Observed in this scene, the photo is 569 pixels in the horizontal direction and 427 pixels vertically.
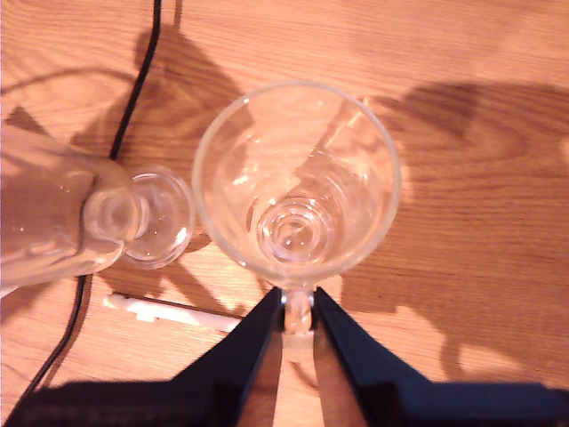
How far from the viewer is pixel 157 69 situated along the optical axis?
0.249 m

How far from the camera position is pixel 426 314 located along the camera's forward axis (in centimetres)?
22.6

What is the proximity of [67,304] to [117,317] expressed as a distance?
0.033 metres

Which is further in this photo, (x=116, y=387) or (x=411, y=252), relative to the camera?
(x=411, y=252)

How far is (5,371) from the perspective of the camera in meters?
0.249

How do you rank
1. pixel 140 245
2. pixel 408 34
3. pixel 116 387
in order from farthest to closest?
pixel 408 34, pixel 140 245, pixel 116 387

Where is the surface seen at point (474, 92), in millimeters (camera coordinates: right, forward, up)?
(105, 231, 68)

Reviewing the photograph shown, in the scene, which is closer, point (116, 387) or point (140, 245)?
point (116, 387)

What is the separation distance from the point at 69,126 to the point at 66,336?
0.128 meters

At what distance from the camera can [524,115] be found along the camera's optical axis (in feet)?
0.746

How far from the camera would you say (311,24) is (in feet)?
0.794

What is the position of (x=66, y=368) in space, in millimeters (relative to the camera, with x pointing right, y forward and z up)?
(-135, 245, -94)

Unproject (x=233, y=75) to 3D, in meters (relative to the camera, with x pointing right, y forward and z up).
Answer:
(-0.034, 0.245, 0.084)

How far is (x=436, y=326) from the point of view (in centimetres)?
22.6

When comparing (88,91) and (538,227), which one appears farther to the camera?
(88,91)

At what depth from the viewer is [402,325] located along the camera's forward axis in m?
0.227

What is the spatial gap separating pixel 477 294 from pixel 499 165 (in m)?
0.073

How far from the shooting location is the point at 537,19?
0.753 feet

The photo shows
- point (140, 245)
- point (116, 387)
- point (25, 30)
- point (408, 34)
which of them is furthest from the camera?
point (25, 30)

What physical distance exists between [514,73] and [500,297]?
0.126 meters

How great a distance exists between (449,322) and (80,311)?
216mm

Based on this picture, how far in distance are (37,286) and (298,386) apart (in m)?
0.169

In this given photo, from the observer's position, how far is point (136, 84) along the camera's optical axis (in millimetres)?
246
